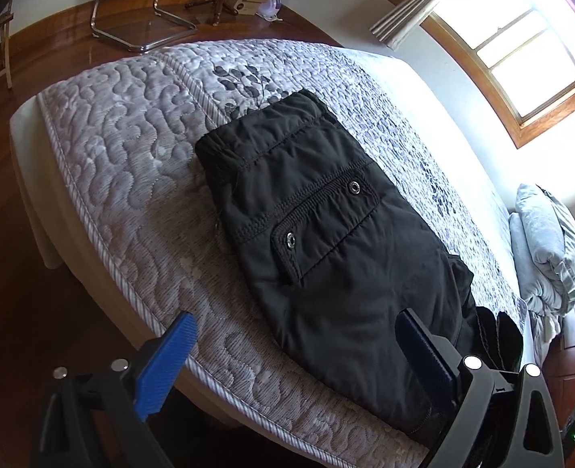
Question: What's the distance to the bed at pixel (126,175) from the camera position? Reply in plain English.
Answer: Maybe 172 millimeters.

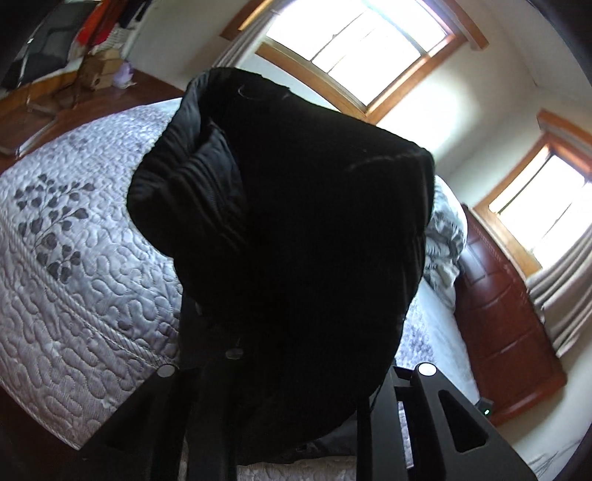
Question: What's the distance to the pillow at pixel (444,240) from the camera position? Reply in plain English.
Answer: Maybe 1113 millimeters.

